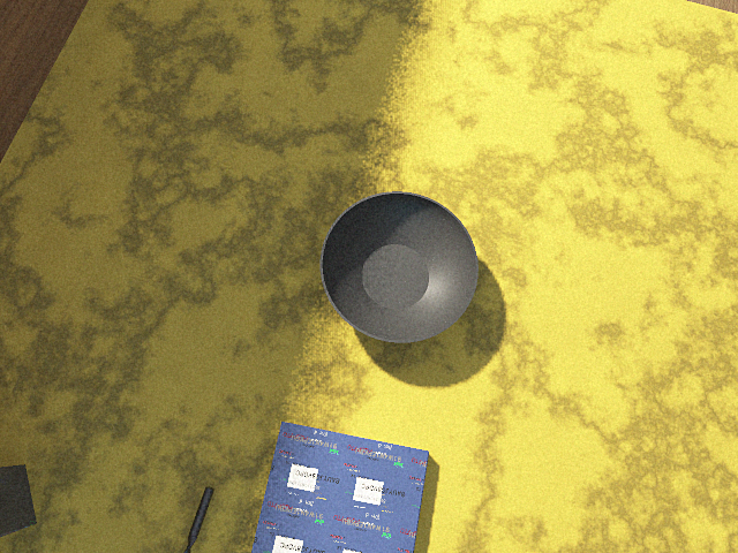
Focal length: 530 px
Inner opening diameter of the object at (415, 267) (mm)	144
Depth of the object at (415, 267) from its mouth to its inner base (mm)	41
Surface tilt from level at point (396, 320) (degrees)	36
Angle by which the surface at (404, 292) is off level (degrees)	0
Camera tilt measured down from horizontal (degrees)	74
